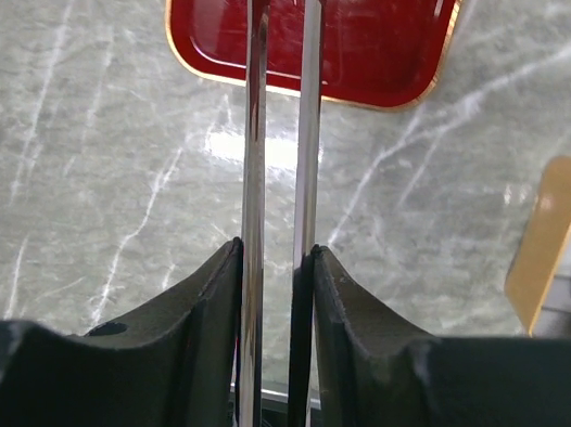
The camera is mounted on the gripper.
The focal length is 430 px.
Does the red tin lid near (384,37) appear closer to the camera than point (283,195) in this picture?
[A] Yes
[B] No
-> [A]
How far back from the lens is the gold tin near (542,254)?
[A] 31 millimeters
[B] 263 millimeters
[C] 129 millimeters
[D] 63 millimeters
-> [B]
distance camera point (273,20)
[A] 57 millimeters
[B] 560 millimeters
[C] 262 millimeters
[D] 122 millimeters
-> [C]
